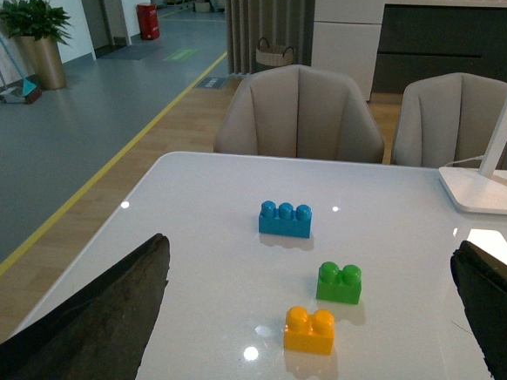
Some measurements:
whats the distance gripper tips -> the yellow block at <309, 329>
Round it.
37 cm away.
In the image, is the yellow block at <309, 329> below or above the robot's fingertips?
The yellow block at <309, 329> appears below the robot's fingertips in the image.
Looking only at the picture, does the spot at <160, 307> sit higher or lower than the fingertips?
The spot at <160, 307> is lower in the picture.
